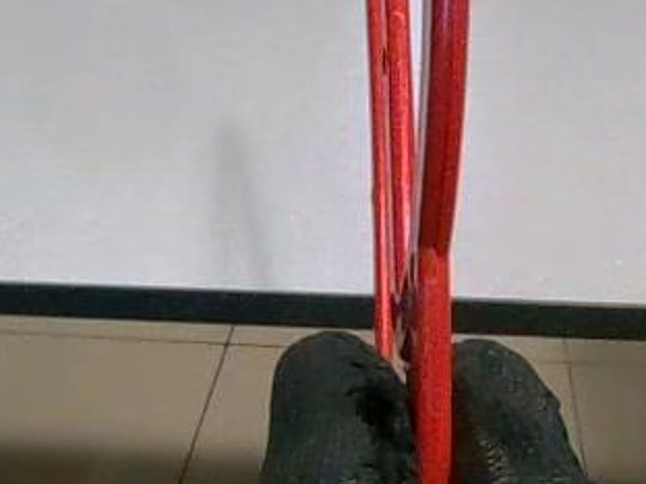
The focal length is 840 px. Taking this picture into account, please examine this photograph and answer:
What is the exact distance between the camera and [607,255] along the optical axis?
0.296m

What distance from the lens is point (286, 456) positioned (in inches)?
2.57

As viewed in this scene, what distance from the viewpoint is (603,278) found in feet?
0.935

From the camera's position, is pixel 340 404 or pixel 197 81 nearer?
pixel 340 404

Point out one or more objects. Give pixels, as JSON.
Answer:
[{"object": "red hanger", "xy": [406, 85]}]

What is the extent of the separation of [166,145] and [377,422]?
1.062 feet

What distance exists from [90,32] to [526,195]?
311 mm

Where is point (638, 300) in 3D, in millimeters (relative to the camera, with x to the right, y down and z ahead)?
(103, 19, 274)

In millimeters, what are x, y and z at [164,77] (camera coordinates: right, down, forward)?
(-83, -85, 451)

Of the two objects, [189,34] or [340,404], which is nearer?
[340,404]

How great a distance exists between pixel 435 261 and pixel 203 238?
244 mm

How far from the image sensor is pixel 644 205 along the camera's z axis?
1.056 feet

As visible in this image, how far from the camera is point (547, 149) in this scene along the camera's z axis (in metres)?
0.364

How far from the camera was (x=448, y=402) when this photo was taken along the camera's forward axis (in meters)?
0.071

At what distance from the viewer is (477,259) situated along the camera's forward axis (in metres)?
0.300

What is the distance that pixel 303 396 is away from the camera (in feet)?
0.241

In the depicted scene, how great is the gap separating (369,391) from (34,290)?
24.8 centimetres
